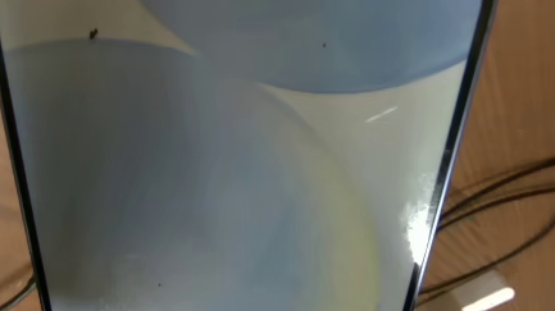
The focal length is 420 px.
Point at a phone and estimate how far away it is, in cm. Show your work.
Location: (235, 97)
Endpoints: (19, 195), (444, 195)
Size in the image = 444 - 19 = 425 px
Physical size ≈ 7.4 cm
Depth = focal length * physical size / size in the image = 420 * 7.4 / 425 = 7.3 cm
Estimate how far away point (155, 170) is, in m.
0.071
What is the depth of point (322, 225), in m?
0.075
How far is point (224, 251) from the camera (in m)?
0.078
